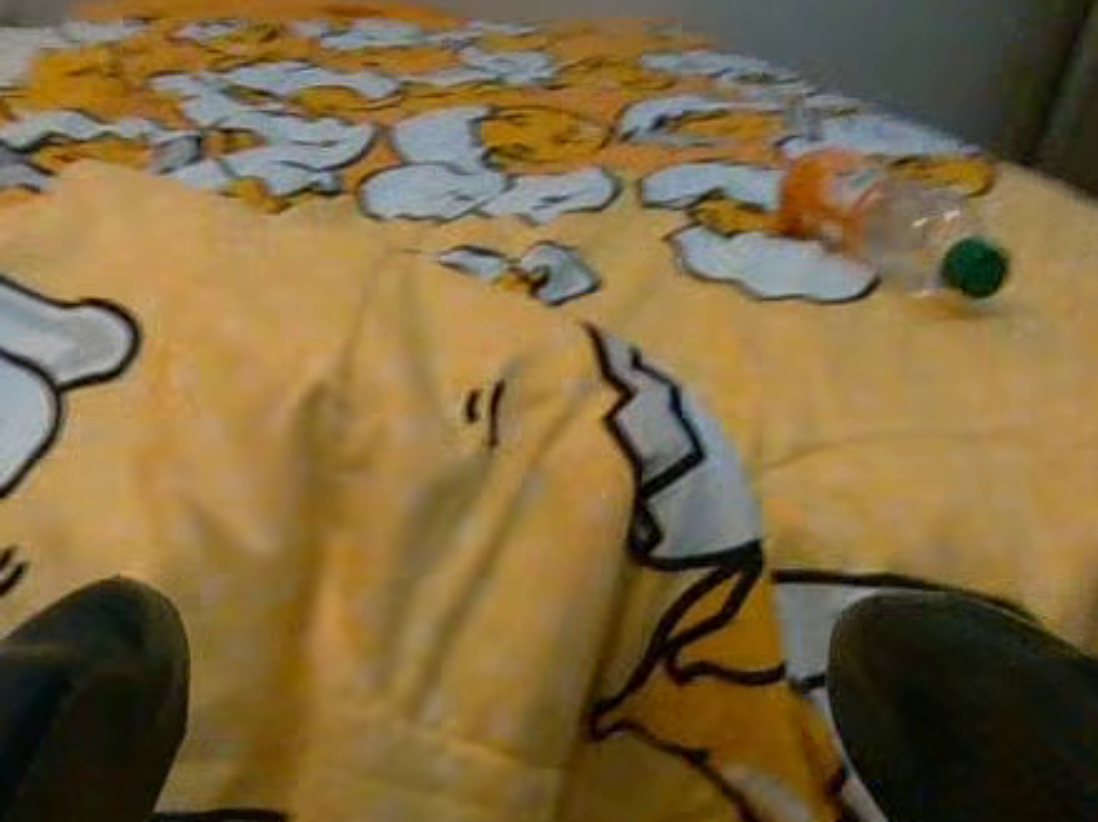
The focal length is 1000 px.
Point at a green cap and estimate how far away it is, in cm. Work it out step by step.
Position in the image: (973, 264)
Edge pixels: (948, 253), (1004, 282)
Size in pixels = sqrt((1004 - 948)**2 + (282 - 253)**2) = 63 px
Actual size ~ 2.8 cm
Distance from the camera = focal length * actual size / size in pixels = 1000 * 2.8 / 63 = 44.4 cm
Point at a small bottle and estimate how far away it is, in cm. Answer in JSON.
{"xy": [918, 231], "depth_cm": 50.0}
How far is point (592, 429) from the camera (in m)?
0.34
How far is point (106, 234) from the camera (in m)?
0.43
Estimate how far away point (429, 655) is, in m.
0.33
